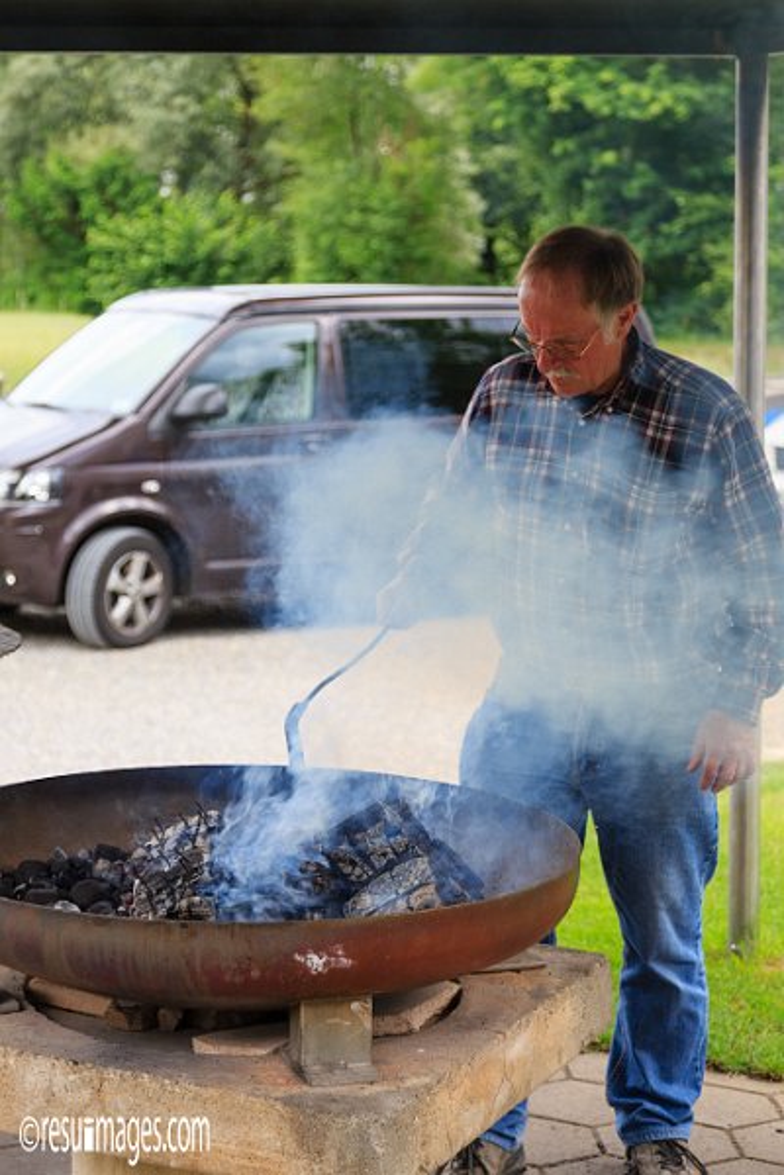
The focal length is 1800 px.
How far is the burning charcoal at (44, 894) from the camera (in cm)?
255.7
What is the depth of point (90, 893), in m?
2.586
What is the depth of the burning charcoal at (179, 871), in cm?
265.0
